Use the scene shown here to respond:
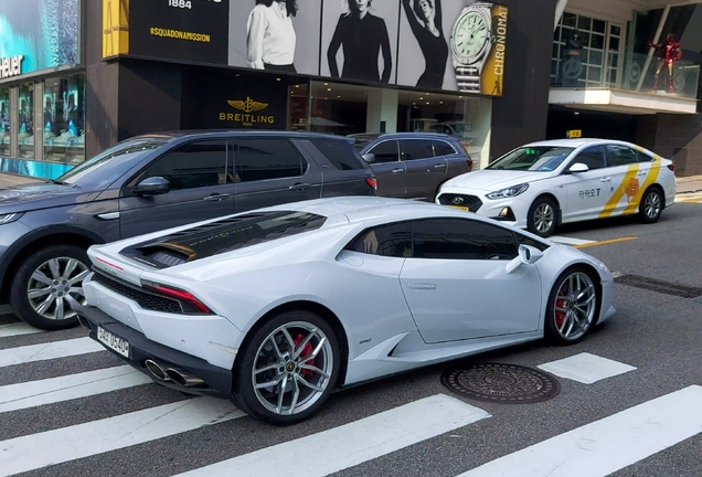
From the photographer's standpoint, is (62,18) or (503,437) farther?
(62,18)

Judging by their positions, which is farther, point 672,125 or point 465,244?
point 672,125

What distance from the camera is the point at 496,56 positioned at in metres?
22.7

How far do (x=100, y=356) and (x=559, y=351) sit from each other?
3.84 meters

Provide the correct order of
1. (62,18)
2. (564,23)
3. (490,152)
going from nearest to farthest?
1. (62,18)
2. (490,152)
3. (564,23)

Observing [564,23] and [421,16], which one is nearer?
[421,16]

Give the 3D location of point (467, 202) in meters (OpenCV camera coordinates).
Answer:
(1.90, -0.59, 11.66)

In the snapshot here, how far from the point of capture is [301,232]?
4.89 meters

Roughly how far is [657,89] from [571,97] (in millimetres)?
3291

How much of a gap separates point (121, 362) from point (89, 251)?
3.20 ft

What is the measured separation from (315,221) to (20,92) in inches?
833

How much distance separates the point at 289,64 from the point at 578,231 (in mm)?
8649

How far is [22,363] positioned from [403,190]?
8929mm

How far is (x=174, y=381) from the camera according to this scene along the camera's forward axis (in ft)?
14.1

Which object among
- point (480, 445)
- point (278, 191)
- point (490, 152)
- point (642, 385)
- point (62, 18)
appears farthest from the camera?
point (490, 152)

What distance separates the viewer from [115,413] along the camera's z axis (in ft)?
15.3

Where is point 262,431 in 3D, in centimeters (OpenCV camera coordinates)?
(-55, 120, 443)

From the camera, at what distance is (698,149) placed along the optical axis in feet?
95.2

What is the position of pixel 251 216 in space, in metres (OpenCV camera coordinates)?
(-0.78, -0.17, 5.60)

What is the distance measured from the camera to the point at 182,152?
734 cm

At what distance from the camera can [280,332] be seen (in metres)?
4.41

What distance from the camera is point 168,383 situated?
439cm

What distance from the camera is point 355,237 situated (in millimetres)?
4910
